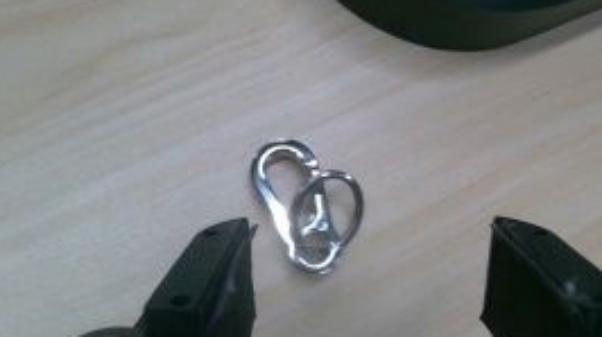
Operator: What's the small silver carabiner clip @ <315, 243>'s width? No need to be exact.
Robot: 32mm.
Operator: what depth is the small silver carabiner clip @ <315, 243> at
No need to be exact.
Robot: 170mm.
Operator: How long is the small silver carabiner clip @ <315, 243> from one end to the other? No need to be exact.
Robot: 45mm.
